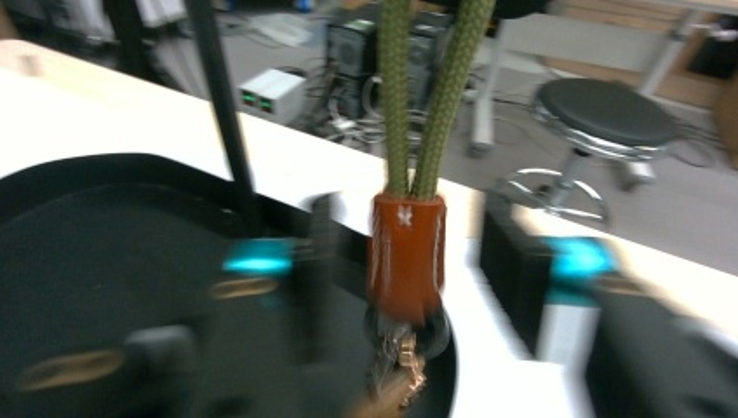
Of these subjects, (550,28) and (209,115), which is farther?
(550,28)

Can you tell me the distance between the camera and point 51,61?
1.363ft

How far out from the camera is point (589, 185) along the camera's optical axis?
5.228ft

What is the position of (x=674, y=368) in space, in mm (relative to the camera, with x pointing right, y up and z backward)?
(40, -21, -50)

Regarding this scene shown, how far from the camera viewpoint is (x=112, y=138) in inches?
12.53

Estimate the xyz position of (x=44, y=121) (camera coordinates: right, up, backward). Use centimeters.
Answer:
(-28.2, 7.6, -32.7)

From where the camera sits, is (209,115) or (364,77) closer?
(209,115)

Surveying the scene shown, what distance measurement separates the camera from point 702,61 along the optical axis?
2014 millimetres

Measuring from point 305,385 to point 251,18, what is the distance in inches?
102.61

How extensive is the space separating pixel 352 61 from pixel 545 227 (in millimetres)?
1291

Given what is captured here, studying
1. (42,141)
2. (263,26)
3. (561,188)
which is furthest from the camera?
(263,26)

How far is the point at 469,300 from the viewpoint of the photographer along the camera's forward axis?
23.5 centimetres

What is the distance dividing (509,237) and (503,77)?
2.259m

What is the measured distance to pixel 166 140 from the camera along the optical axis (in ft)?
1.060

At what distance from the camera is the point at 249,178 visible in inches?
8.34

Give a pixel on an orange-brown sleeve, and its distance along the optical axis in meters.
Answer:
(404, 256), 0.089 meters

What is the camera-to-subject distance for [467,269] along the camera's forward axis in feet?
0.831

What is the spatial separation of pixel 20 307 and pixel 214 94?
0.162 m
